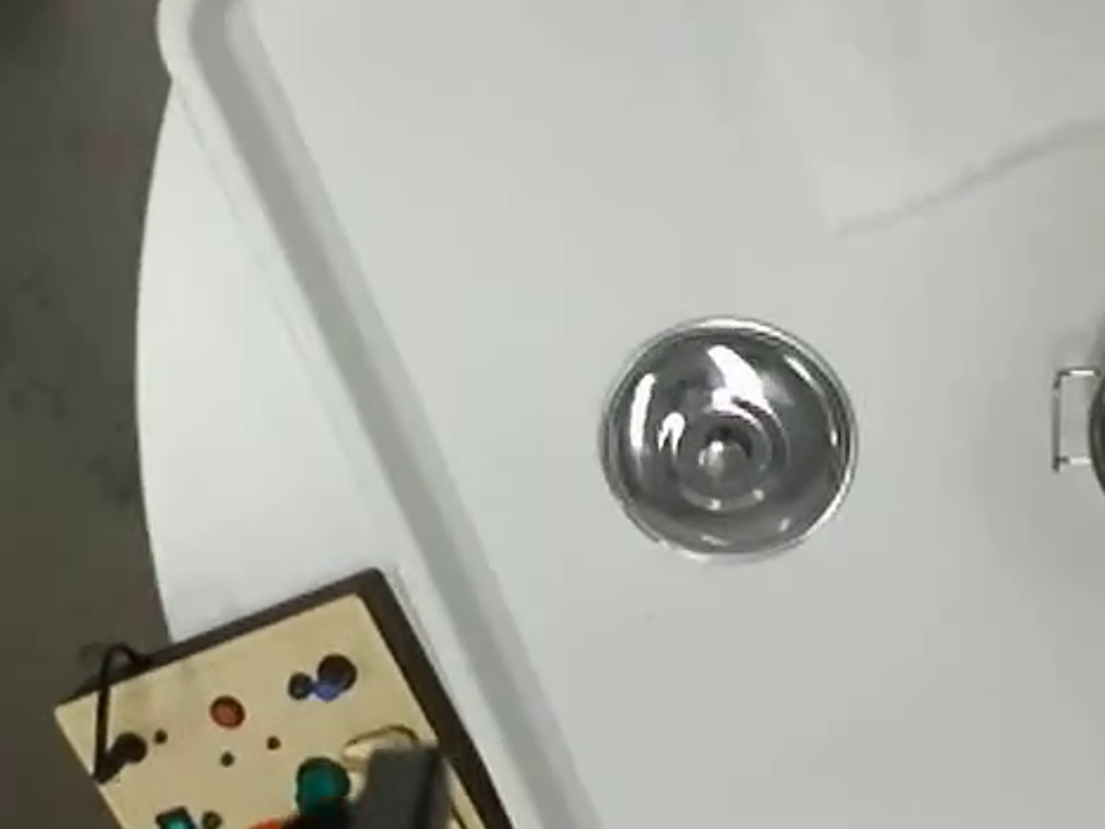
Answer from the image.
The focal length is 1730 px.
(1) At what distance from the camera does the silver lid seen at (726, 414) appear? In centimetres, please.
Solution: 63.5
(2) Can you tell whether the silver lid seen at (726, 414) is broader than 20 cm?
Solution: No
